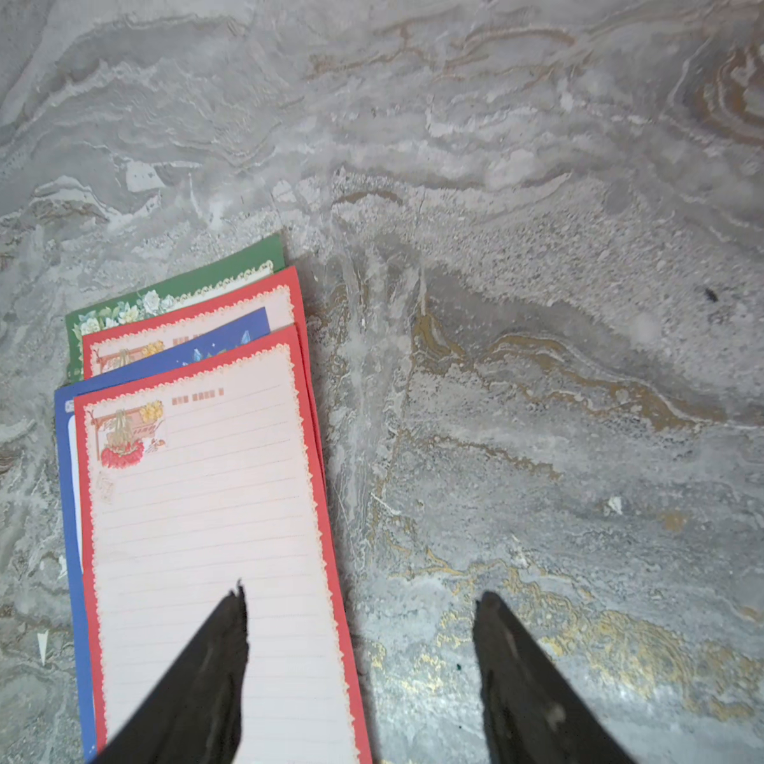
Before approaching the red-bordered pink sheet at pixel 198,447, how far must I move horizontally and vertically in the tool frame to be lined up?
Left by 98 mm; down by 58 mm
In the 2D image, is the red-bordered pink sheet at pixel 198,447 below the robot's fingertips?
No
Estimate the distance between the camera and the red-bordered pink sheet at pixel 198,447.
249 mm
